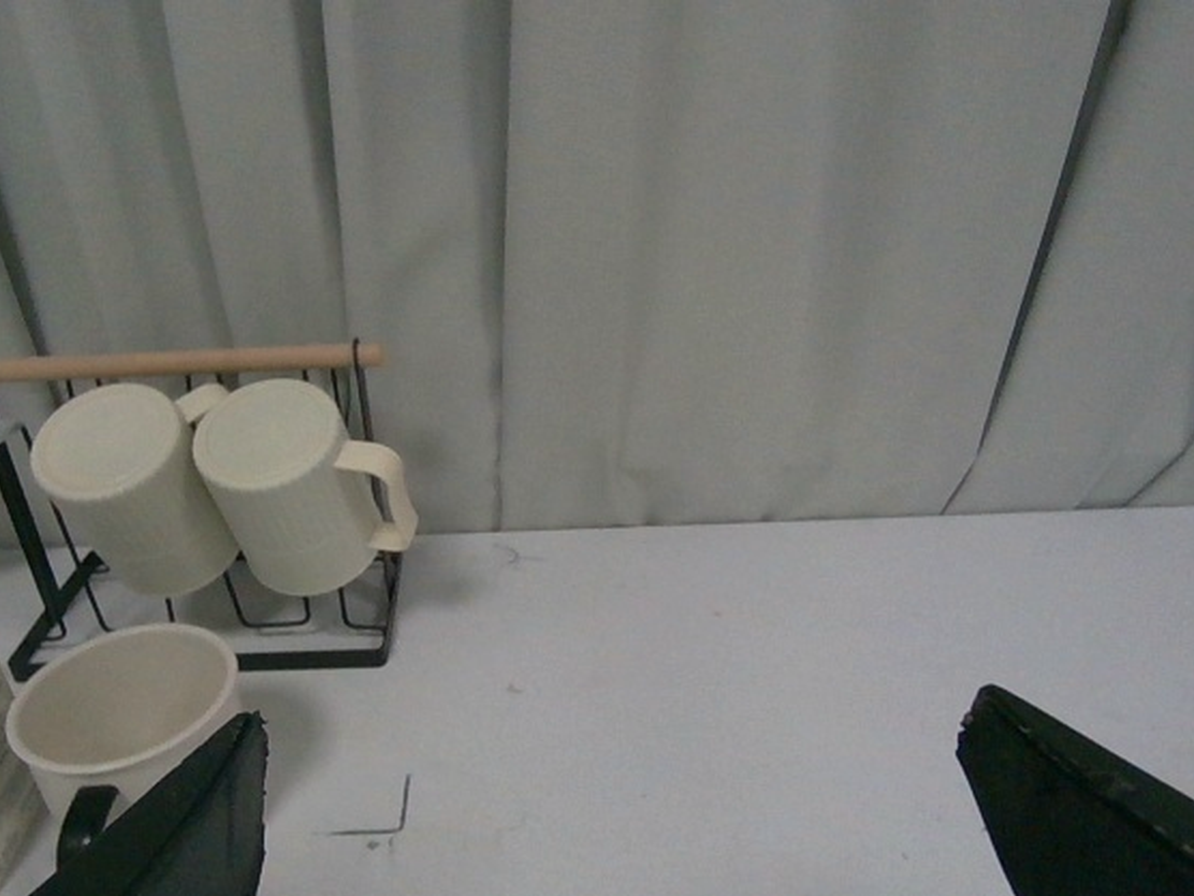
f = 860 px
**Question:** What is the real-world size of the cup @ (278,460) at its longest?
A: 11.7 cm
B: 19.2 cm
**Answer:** A

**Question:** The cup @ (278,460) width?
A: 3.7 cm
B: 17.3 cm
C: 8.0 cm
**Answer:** C

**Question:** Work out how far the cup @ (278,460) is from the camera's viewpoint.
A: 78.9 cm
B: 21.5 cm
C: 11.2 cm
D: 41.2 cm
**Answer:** D

